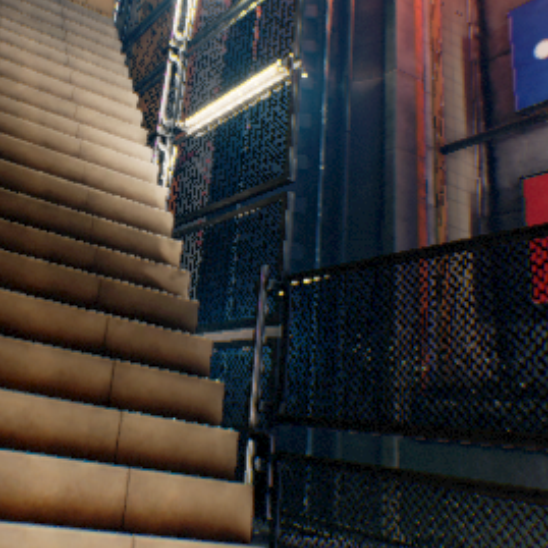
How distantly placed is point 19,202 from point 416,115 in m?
11.5

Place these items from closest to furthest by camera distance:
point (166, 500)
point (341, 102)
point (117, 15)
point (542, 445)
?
point (542, 445), point (166, 500), point (117, 15), point (341, 102)

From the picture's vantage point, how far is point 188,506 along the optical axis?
4.72m

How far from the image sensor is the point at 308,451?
42.9ft

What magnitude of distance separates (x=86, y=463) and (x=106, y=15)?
28.2ft

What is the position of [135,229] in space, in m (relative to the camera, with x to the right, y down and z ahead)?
(-1.40, -0.46, 6.40)

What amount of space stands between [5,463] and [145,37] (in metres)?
8.88

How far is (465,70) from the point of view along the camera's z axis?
16.8m

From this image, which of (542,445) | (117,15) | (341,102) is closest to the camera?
(542,445)

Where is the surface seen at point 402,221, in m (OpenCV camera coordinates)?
(2.51, -1.21, 14.43)

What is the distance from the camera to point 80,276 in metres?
5.45

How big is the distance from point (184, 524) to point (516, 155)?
43.7 ft

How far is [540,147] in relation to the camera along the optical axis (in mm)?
15368

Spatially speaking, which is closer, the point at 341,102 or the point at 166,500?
the point at 166,500

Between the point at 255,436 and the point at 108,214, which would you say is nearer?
the point at 255,436

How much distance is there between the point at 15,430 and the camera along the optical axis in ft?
13.9

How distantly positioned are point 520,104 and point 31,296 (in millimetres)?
13017

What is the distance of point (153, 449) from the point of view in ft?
16.0

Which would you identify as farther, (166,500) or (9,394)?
(166,500)

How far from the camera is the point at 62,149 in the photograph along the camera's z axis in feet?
22.3

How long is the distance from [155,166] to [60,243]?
223 centimetres

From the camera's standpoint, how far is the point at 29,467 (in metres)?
4.05

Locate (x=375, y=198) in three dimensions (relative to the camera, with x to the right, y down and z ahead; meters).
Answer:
(2.07, -1.73, 14.83)
